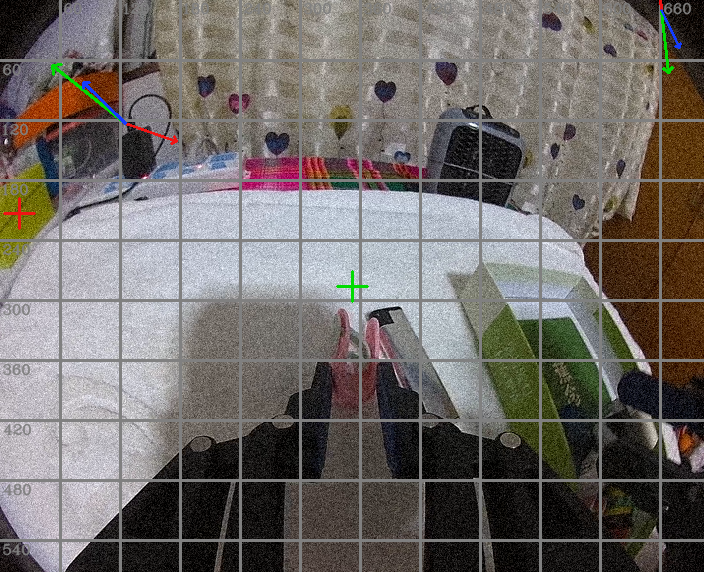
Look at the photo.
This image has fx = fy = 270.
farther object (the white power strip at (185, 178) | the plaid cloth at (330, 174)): the plaid cloth
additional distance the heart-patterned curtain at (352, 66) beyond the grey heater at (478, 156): 11.1 cm
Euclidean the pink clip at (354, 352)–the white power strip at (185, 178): 28.6 cm
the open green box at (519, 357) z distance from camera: 12.0 cm
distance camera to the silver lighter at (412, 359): 14.1 cm
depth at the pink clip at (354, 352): 13.8 cm
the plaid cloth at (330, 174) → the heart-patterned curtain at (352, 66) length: 26.3 cm
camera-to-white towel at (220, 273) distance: 16.8 cm
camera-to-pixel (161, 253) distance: 17.2 cm
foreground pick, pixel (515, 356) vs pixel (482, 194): pixel (515, 356)
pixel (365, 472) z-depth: 10.5 cm
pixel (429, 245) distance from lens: 22.2 cm
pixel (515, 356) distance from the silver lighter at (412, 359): 5.8 cm
